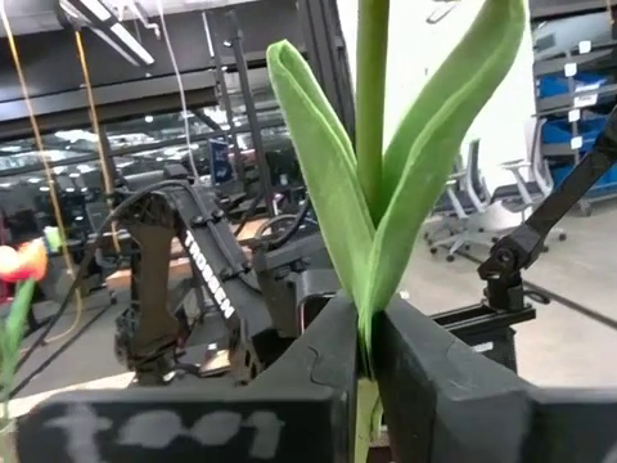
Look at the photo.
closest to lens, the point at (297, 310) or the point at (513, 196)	The point at (297, 310).
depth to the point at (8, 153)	422 cm.
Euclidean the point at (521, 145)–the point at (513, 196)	54 cm.
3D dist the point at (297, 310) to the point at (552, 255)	367 cm.
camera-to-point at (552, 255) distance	334 cm.
